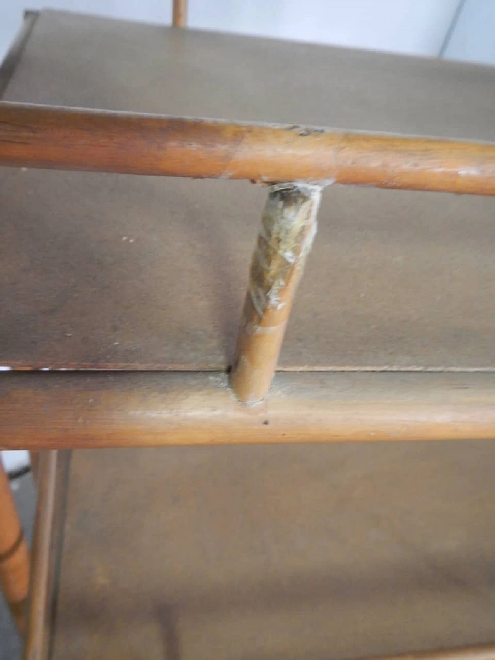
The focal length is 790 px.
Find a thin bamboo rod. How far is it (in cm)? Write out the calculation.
Pixel: (272, 284)
Endpoints: (245, 401), (298, 185)
Apparent size = √((298 − 245)² + (401 − 185)²) = 222 px
Actual size ≈ 9.5 cm
Distance from the camera = focal length × actual size / apparent size = 790 × 9.5 / 222 = 33.8 cm
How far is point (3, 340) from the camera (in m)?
0.38
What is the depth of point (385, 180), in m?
0.31
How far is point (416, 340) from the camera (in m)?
0.43
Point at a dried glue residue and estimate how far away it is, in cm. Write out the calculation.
Pixel: (282, 241)
Endpoints: (258, 314), (301, 185)
Apparent size = √((301 − 258)² + (314 − 185)²) = 136 px
Actual size ≈ 5.5 cm
Distance from the camera = focal length × actual size / apparent size = 790 × 5.5 / 136 = 31.9 cm
